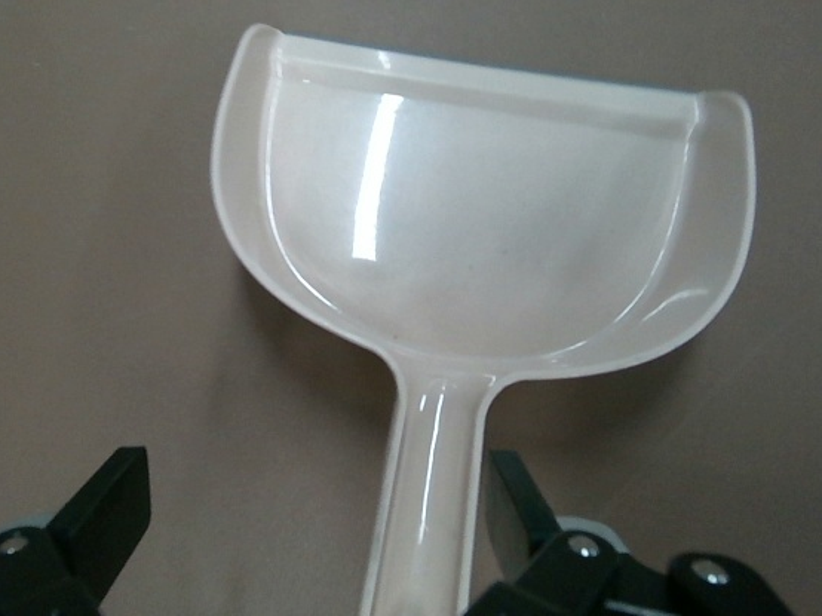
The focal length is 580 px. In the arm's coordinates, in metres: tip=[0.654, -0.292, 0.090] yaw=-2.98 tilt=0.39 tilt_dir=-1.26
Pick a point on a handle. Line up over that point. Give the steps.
Handle: at (420, 557)
Spot straight below the gripper: (344, 468)
Error right in the image ≈ 0.029 m
Error up in the image ≈ -0.025 m
Image right, in the arm's axes = (cos(yaw), sin(yaw)) = (cos(-2.98), sin(-2.98)) = (-0.987, -0.161)
Image up, in the arm's axes = (-sin(yaw), cos(yaw)) = (0.161, -0.987)
Move = error right × image right + error up × image up = 0.029 × (-0.987, -0.161) + (-0.025) × (0.161, -0.987) = (-0.033, 0.020) m
Goal = tip + move = (0.654, -0.292) + (-0.033, 0.020) = (0.621, -0.272) m
Length of the move = √((-0.033)² + 0.020²) = 0.039 m
Already lined up (within 0.02 m)? 0.039 ≥ 0.02, so no
